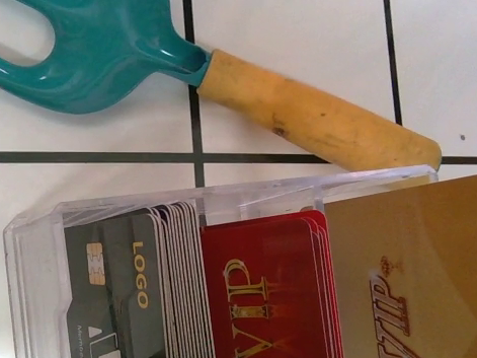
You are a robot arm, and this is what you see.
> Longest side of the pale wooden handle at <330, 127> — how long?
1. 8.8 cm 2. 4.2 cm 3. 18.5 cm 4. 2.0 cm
1. 8.8 cm
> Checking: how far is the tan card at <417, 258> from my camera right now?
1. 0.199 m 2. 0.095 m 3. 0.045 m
2. 0.095 m
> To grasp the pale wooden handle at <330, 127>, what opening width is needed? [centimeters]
2.2 cm
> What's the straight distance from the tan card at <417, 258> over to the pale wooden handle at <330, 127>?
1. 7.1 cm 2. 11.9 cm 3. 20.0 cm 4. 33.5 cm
1. 7.1 cm
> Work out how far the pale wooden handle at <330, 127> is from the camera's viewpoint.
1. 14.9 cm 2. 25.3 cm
1. 14.9 cm
